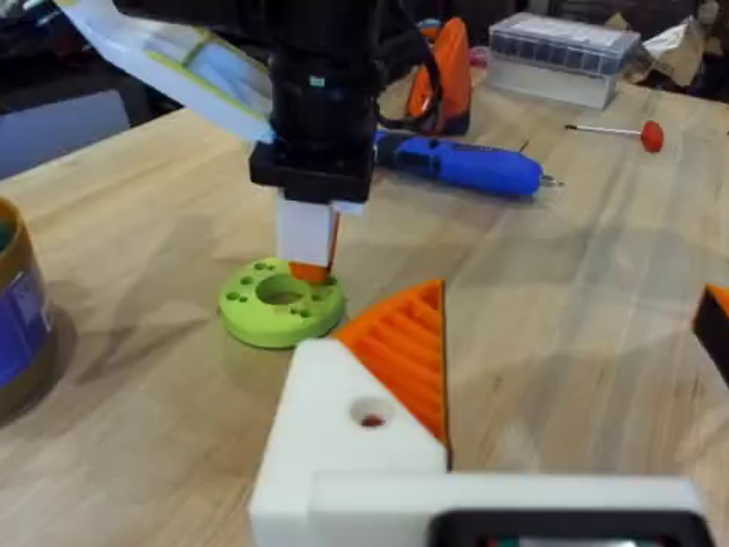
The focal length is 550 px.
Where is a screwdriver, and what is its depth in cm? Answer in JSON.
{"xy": [479, 167], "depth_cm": 55.9}
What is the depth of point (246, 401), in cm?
34.9
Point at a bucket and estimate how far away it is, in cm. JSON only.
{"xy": [6, 324], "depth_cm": 30.2}
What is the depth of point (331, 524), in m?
0.101
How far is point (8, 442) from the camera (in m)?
0.316
